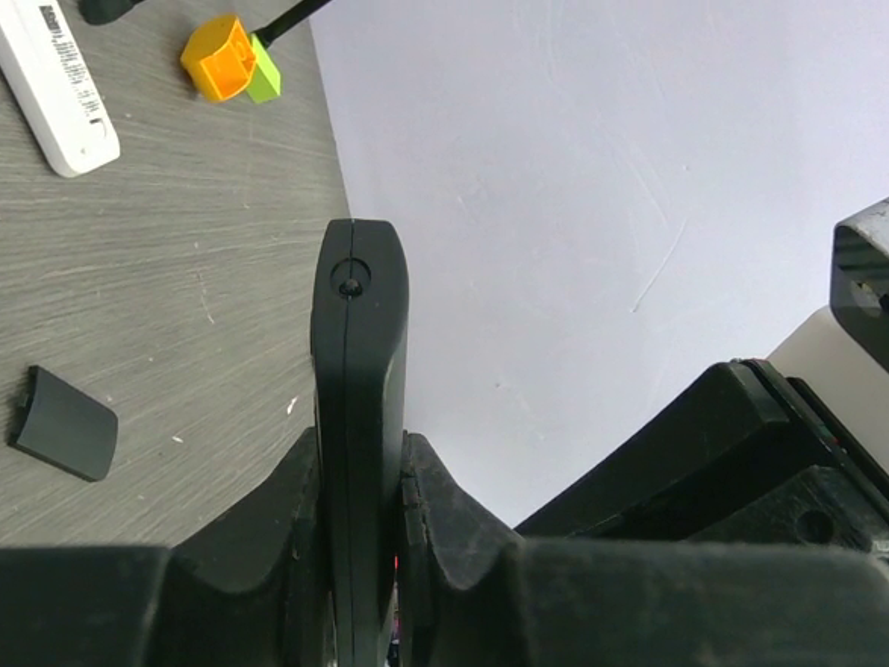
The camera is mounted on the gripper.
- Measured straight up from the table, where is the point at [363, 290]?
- 8.1 in
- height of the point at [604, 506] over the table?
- 9.2 in
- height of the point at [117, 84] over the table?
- 0.0 in
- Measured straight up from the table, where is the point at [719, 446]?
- 10.4 in
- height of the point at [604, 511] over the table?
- 9.2 in
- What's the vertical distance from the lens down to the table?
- 9.2 in
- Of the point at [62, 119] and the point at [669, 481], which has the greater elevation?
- the point at [669, 481]
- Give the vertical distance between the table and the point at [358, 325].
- 8.1 in
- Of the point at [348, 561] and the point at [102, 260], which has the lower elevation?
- the point at [102, 260]
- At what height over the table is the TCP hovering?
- 7.2 in
